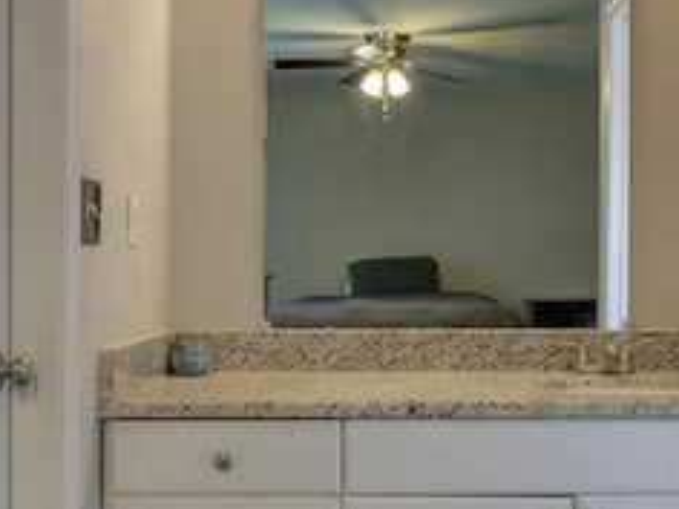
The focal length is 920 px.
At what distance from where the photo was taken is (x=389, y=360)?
2.38 meters

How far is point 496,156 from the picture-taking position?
7.89 ft

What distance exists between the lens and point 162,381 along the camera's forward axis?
2152 millimetres

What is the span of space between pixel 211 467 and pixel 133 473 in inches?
6.1

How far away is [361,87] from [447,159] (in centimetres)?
29

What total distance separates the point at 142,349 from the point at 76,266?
1.65ft

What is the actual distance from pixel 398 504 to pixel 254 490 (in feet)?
0.95

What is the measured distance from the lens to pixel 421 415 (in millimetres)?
1851

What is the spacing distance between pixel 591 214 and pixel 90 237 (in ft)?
4.29

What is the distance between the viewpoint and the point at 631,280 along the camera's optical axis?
7.88 ft

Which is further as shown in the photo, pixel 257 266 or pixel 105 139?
pixel 257 266

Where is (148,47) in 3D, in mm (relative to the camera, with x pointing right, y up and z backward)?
(-452, 491, -2213)

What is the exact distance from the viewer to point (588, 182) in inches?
94.8

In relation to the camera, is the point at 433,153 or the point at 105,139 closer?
the point at 105,139

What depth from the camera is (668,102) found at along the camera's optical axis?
94.8 inches

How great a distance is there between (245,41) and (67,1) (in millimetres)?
866

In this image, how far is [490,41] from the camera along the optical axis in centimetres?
242

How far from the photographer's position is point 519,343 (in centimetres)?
239

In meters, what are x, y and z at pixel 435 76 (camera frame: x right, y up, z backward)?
(0.25, 0.46, -2.41)

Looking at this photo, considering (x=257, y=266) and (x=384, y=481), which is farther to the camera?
(x=257, y=266)

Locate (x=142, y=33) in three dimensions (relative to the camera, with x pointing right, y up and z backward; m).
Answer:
(-0.46, 0.51, -2.16)
